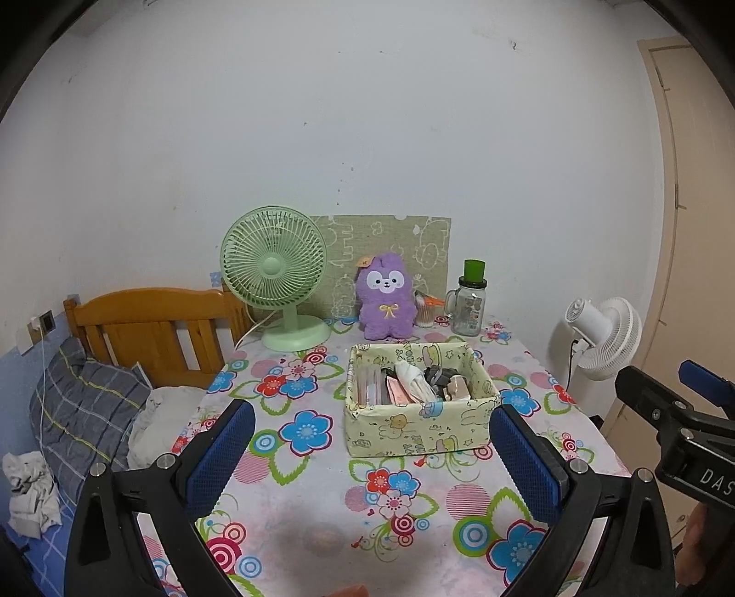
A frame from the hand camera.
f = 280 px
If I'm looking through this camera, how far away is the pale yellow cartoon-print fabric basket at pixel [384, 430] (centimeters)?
Its depth is about 32.5 centimeters.
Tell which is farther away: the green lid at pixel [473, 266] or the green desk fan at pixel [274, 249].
The green lid, by depth.
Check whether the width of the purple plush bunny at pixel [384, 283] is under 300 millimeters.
yep
